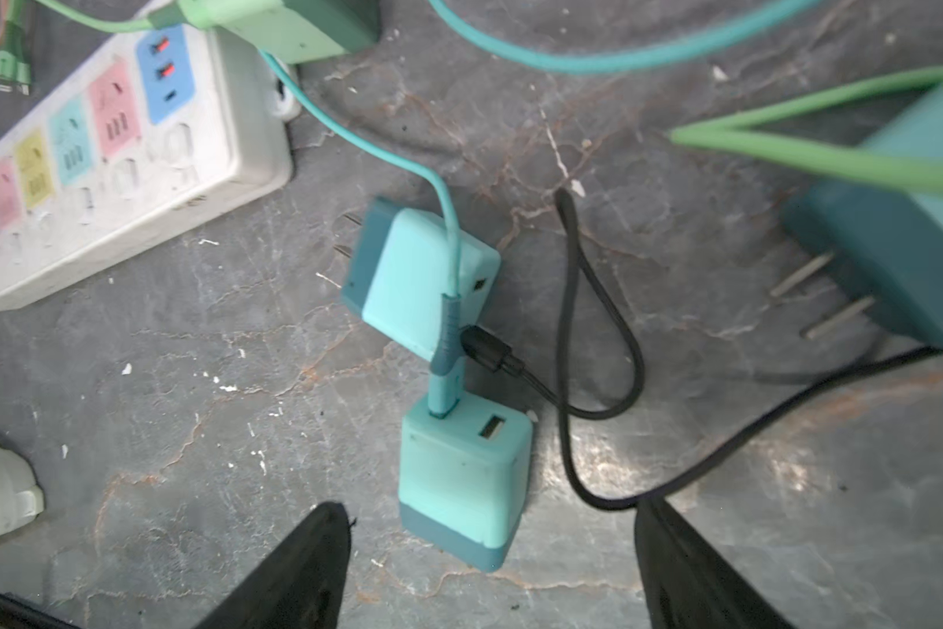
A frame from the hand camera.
[request] Trimming a strip off just one side edge, which side, left or right, would you crop to cut out the teal plug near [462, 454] but keep the white power strip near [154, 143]?
[reply] right
[request] Does the white power strip appear somewhere other than right of the photo's centre?
[reply] yes
[request] Suppose you tipped the photo onto its side so its top edge faced right. Which of the white power strip or the teal plug would sit nearer the left edge?
[reply] the teal plug
[request] Which of the teal plug or the white power strip leaves more empty space between itself and the bottom of the image?
[reply] the white power strip
